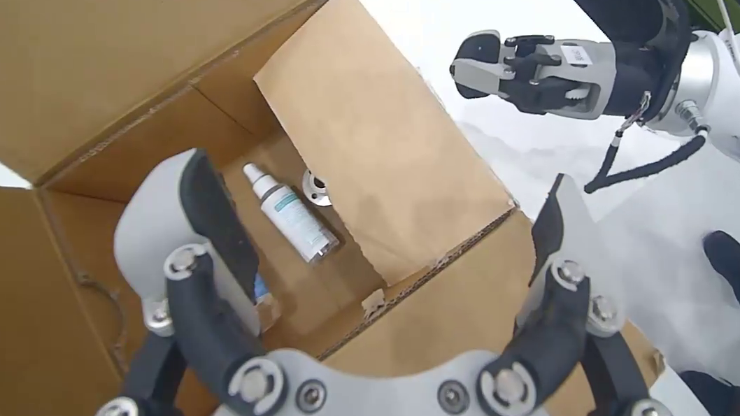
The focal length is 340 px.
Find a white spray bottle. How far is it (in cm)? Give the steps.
Position in the image: (292, 215)
Opposite edges: (271, 222), (299, 197)
Apparent span = √((299 - 271)² + (222 - 197)²) = 38 px
True span ≈ 4.1 cm
Depth = focal length × true span / apparent span = 340 × 4.1 / 38 = 36.7 cm
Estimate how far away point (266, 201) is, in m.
0.371
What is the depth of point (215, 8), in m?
0.249
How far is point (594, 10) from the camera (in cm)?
100.9
